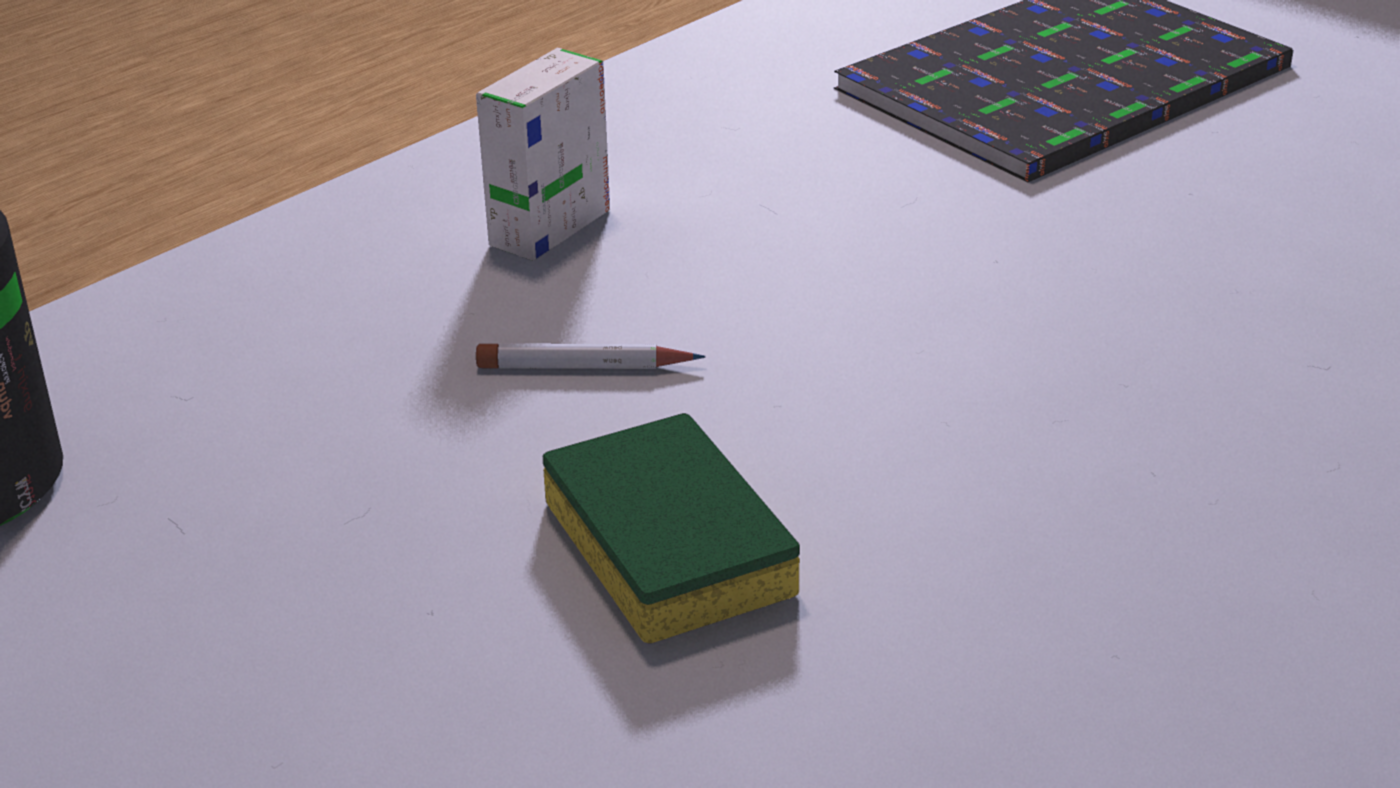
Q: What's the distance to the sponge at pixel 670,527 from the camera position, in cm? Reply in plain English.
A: The depth of the sponge at pixel 670,527 is 79.2 cm.
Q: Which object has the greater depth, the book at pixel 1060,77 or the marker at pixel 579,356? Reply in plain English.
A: Of the book at pixel 1060,77 and the marker at pixel 579,356, the more distant from the viewpoint is the book.
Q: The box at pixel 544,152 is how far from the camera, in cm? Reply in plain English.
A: The z-distance from the camera to the box at pixel 544,152 is 99.9 cm.
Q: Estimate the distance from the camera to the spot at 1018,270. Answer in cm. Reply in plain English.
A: The z-distance from the camera to the spot at 1018,270 is 100.7 cm.
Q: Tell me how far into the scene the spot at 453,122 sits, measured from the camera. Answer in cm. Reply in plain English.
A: In camera coordinates, the spot at 453,122 has a depth of 316.7 cm.
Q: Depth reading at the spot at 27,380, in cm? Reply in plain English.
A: Seen from the camera, the spot at 27,380 lies at a depth of 82.6 cm.
